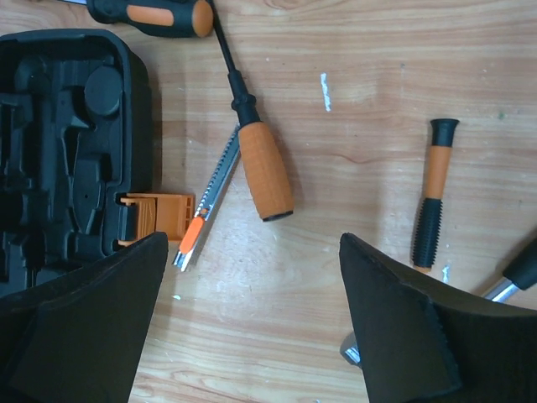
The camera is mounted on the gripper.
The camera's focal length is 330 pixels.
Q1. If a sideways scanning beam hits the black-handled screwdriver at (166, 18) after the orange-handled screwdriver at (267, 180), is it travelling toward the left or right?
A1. left

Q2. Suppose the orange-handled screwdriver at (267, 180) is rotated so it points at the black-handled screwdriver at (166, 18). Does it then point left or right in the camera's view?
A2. left

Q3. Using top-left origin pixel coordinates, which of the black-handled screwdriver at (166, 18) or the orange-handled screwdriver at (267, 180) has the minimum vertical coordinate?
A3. the black-handled screwdriver

